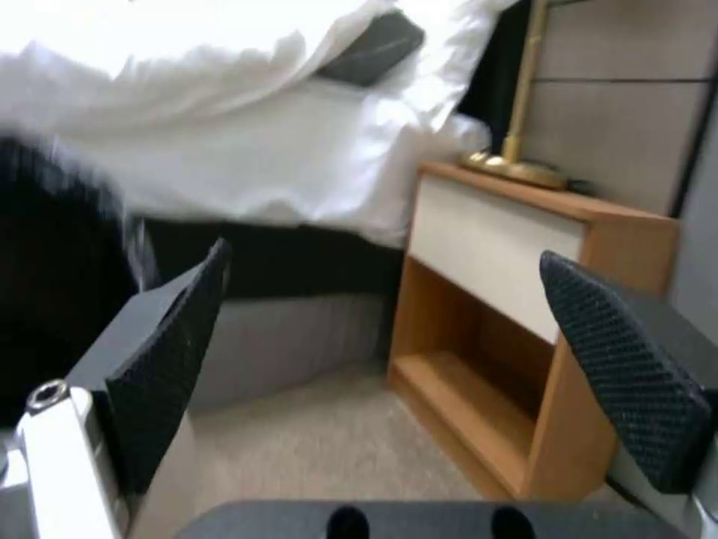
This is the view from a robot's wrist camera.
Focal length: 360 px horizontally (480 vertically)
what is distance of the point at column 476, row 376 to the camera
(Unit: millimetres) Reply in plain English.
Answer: In this image, the depth of the point at column 476, row 376 is roughly 860 mm.
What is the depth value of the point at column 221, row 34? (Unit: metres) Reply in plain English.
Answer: The estimated depth of the point at column 221, row 34 from the camera is 0.548 m.
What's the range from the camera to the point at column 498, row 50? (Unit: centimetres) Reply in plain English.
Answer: In camera coordinates, the point at column 498, row 50 has a depth of 89.6 cm.
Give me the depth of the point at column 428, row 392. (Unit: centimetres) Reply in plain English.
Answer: The point at column 428, row 392 appears at a camera distance of 77.1 cm.
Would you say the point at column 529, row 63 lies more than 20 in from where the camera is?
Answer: yes
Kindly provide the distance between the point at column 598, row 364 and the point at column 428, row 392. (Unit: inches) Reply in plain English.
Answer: Measured in 3D, the distance from the point at column 598, row 364 to the point at column 428, row 392 is 27.7 in.
